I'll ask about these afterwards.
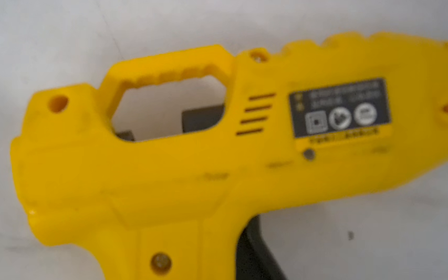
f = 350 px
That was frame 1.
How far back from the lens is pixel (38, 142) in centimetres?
7.2 cm
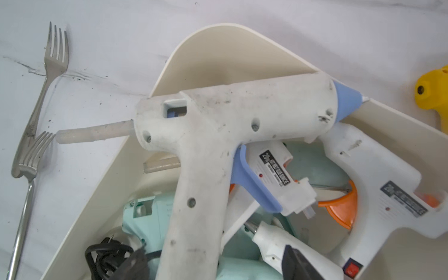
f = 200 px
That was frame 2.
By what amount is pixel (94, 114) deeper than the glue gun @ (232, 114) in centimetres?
13.7 cm
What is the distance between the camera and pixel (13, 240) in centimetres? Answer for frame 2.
24.2 cm
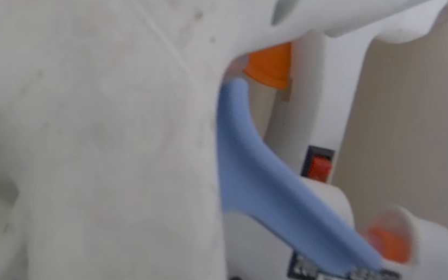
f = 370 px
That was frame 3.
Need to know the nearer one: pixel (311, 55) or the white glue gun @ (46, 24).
The white glue gun @ (46, 24)
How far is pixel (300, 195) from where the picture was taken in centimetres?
9.3 cm
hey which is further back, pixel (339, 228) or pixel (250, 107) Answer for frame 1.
Pixel (339, 228)
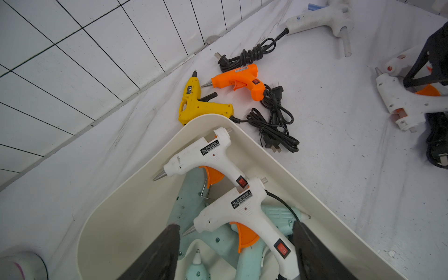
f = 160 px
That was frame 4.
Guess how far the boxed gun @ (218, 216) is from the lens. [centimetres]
19.3 cm
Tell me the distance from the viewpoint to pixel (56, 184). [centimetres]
31.1 cm
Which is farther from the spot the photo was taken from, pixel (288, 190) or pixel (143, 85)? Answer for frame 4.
Pixel (143, 85)
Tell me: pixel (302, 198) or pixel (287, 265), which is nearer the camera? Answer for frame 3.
Pixel (302, 198)
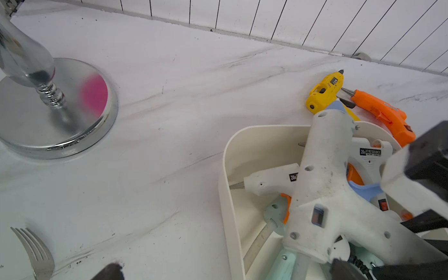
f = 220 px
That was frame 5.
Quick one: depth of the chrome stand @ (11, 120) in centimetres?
26.2 cm
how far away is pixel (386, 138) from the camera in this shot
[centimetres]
29.0 cm
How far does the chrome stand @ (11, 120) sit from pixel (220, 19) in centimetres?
36.8 cm
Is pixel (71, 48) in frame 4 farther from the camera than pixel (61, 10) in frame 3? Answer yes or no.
Yes
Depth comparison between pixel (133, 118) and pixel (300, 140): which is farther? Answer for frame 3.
Pixel (300, 140)
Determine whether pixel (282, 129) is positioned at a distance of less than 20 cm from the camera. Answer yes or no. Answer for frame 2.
Yes
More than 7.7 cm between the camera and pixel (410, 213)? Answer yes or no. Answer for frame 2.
Yes
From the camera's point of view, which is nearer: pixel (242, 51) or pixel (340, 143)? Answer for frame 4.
Pixel (340, 143)
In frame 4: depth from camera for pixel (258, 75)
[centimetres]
34.3 cm
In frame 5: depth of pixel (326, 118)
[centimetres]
21.3 cm
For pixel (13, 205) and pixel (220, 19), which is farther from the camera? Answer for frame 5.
Pixel (220, 19)
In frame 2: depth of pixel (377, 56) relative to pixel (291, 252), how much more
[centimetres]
14.7 cm
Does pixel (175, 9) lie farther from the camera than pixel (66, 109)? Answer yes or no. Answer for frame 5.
Yes
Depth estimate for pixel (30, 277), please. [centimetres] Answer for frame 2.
23.5 cm
